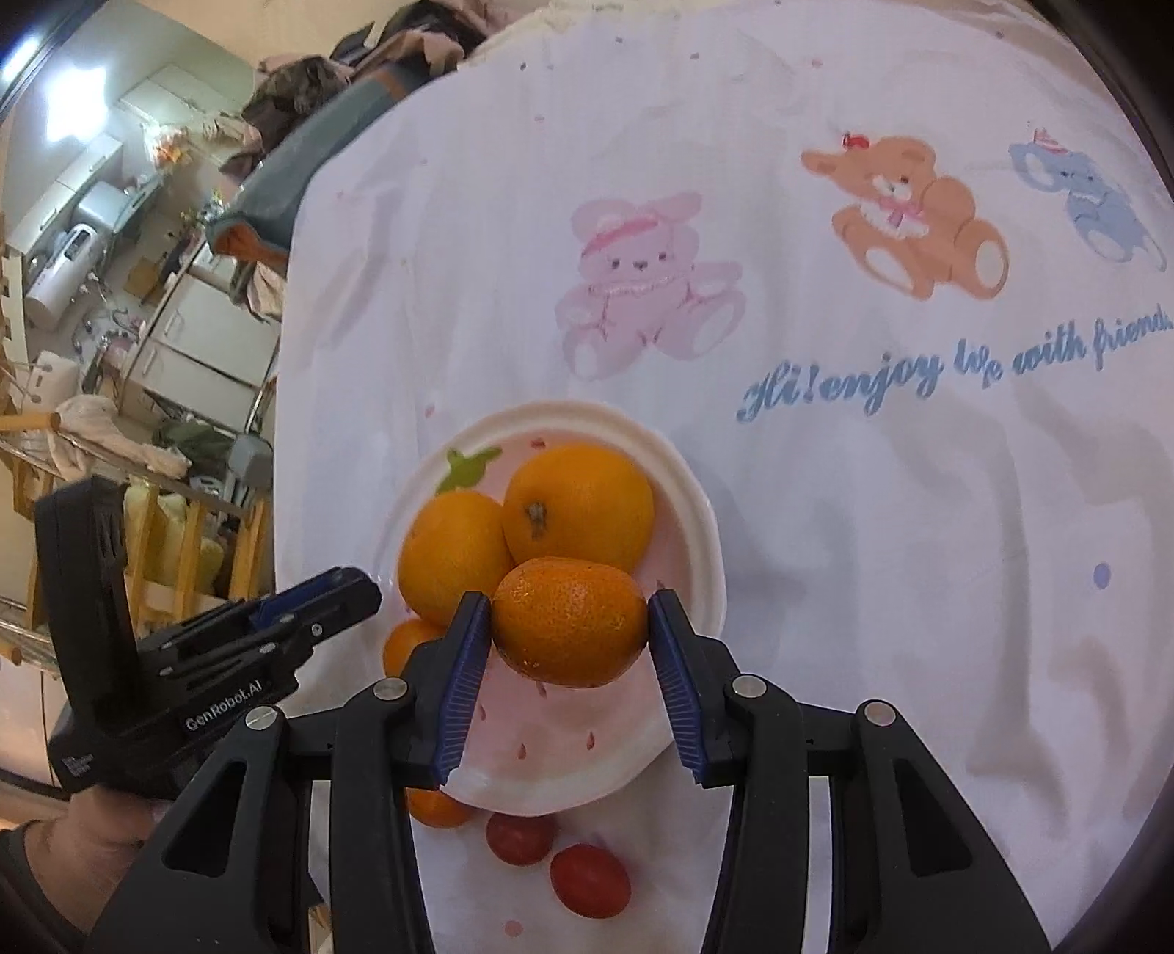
<question>Teleop here, how wide is the small mandarin near <569, 621> so I can set the jaws, in cm?</question>
<answer>Roughly 3.8 centimeters.</answer>
<question>Tell me how far into the scene the small mandarin near <569, 621> sits, measured from the camera. (in cm)</question>
<answer>Depth: 10.0 centimeters.</answer>
